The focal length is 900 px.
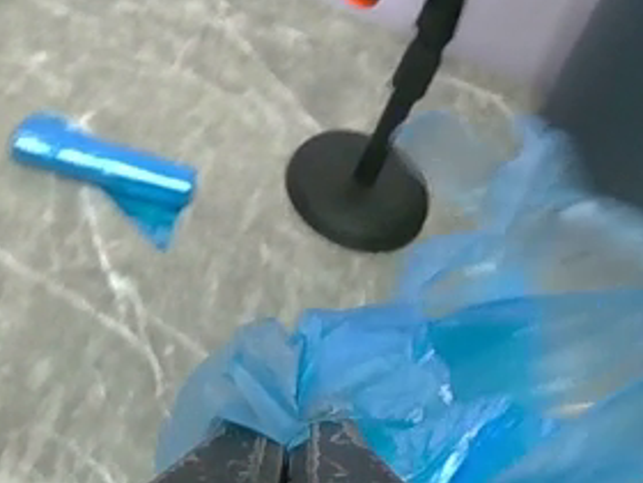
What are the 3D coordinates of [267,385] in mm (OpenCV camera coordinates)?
(-8, 21, 130)

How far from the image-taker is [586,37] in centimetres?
62.6

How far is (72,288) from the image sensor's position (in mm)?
557

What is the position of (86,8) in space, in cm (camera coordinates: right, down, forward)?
(-18.6, -18.4, 72.0)

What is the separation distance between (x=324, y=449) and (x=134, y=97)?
60.2 cm

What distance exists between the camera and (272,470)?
97 mm

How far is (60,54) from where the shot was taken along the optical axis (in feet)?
2.23

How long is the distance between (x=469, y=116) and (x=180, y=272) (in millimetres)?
321

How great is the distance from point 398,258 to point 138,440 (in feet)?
0.78

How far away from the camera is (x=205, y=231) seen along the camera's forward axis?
0.62 meters

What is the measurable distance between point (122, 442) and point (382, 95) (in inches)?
15.22

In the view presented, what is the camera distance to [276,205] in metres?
0.65

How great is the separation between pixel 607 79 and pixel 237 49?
0.30 m

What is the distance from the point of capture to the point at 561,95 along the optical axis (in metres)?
0.65

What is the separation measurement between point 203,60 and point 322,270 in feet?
0.70

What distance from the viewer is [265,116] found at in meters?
0.70

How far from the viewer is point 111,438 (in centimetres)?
50.5

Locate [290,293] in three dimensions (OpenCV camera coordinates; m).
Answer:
(-0.021, 0.035, 0.605)
